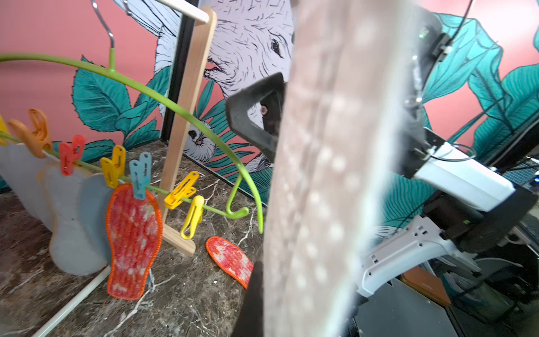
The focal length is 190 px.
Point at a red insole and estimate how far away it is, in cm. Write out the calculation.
Location: (133, 215)
Endpoints: (110, 242), (161, 242)
Size in pixels = 161 − 110 = 51 px
Actual size ≈ 7.4 cm
Distance = focal length × actual size ÷ size in pixels = 190 × 7.4 ÷ 51 = 27.6 cm
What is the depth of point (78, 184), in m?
0.243
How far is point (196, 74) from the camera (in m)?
0.313
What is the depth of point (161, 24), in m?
0.596
